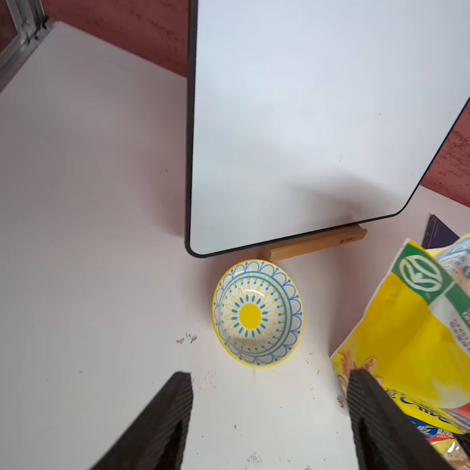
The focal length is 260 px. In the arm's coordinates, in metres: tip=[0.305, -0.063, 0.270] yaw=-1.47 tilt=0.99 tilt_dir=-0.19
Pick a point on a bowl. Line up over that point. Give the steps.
Bowl: at (258, 314)
Spot straight below the gripper: (179, 375)
Error right in the picture ≈ 0.095 m
Error up in the picture ≈ 0.071 m
Picture right, in the arm's axes = (cos(yaw), sin(yaw)) = (cos(-1.47), sin(-1.47)) = (0.101, -0.995)
Picture up, in the arm's axes = (-sin(yaw), cos(yaw)) = (0.995, 0.101)
Move = error right × picture right + error up × picture up = 0.095 × (0.101, -0.995) + 0.071 × (0.995, 0.101) = (0.080, -0.087) m
Goal = tip + move = (0.305, -0.063) + (0.080, -0.087) = (0.385, -0.150) m
Length of the move = √(0.080² + (-0.087)²) = 0.118 m
Lined up before moving (within 0.02 m)? 0.118 ≥ 0.02, so no
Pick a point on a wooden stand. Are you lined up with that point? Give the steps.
Wooden stand: at (308, 243)
Spot straight below the gripper: (179, 375)
Error right in the picture ≈ 0.151 m
Error up in the picture ≈ 0.161 m
Picture right, in the arm's axes = (cos(yaw), sin(yaw)) = (cos(-1.47), sin(-1.47)) = (0.101, -0.995)
Picture up, in the arm's axes = (-sin(yaw), cos(yaw)) = (0.995, 0.101)
Move = error right × picture right + error up × picture up = 0.151 × (0.101, -0.995) + 0.161 × (0.995, 0.101) = (0.175, -0.134) m
Goal = tip + move = (0.305, -0.063) + (0.175, -0.134) = (0.480, -0.197) m
Length of the move = √(0.175² + (-0.134)²) = 0.220 m
Lined up (within 0.02 m)? 0.220 ≥ 0.02, so no
